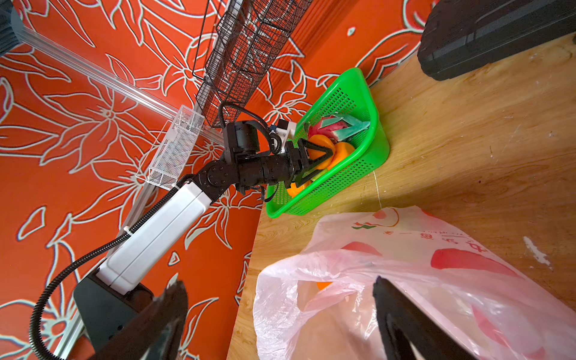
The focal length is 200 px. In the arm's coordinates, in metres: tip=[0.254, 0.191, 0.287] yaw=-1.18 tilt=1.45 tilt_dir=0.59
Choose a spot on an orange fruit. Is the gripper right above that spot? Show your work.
Orange fruit: at (319, 139)
Where the gripper would land: (523, 358)
Error right in the image ≈ -0.071 m
Error up in the image ≈ 0.365 m
Image right, in the arm's axes = (cos(yaw), sin(yaw)) = (cos(-1.18), sin(-1.18)) = (0.381, -0.925)
Image up, in the arm's axes = (-sin(yaw), cos(yaw)) = (0.925, 0.381)
Move = error right × image right + error up × image up = -0.071 × (0.381, -0.925) + 0.365 × (0.925, 0.381) = (0.311, 0.205) m
Goal = tip + move = (0.254, 0.191) + (0.311, 0.205) = (0.565, 0.396) m
Length of the move = √(0.311² + 0.205²) = 0.372 m
Lined up (within 0.02 m)? 0.372 ≥ 0.02, so no
